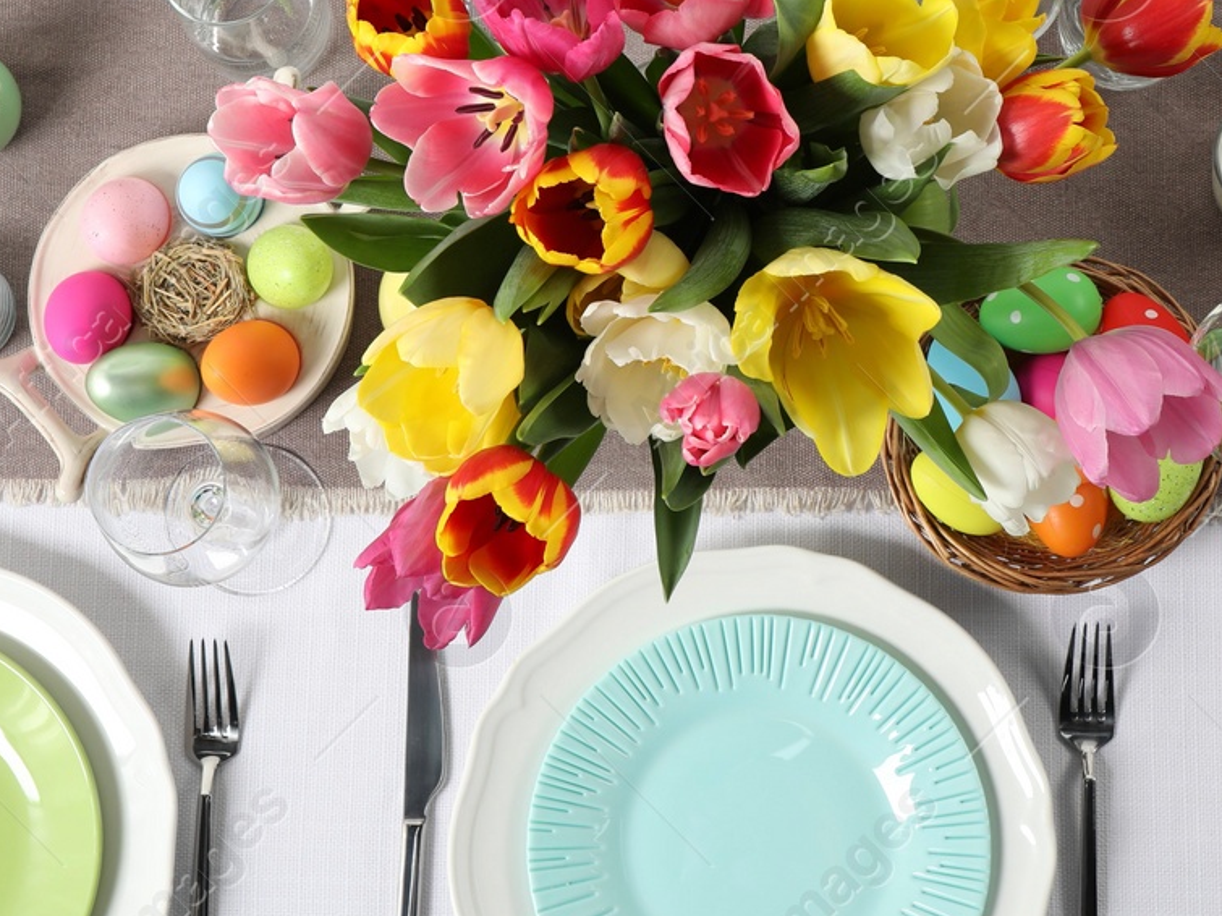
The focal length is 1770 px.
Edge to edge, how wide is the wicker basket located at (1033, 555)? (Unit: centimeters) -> Around 15.1 centimetres
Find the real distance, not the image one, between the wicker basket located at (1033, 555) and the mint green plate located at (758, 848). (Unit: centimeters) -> Around 19.7 centimetres
